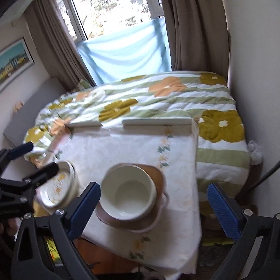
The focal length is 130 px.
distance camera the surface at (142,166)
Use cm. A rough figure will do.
28 cm
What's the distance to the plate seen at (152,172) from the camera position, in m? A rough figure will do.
0.26 m
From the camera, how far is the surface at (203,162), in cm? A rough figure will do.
48 cm
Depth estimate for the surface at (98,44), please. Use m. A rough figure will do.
1.23 m
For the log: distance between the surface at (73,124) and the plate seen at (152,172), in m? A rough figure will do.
0.50 m
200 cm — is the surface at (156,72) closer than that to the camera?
yes
